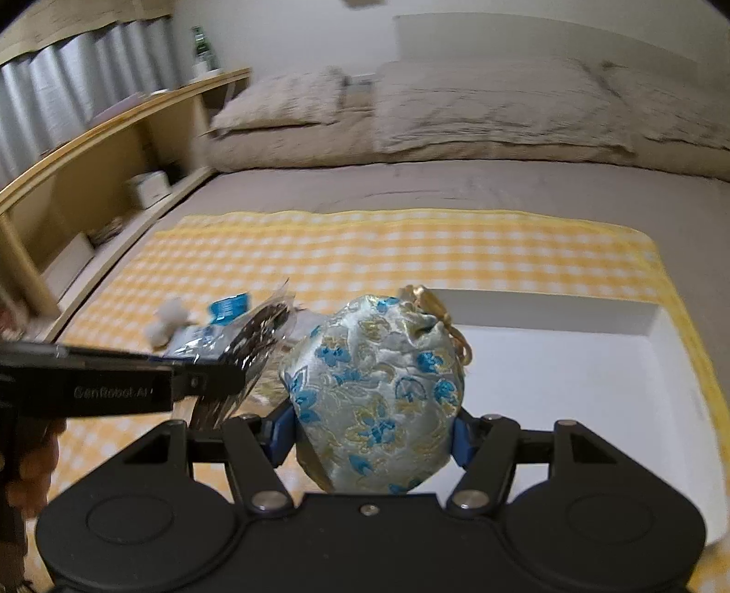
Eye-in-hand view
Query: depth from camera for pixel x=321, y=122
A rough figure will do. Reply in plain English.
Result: About 34 in.
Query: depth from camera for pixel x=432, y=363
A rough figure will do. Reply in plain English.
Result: About 4 in.
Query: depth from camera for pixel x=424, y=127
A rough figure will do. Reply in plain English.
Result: About 30 in.
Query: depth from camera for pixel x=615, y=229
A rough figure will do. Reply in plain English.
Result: About 18 in.
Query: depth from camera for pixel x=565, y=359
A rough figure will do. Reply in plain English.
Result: About 12 in.
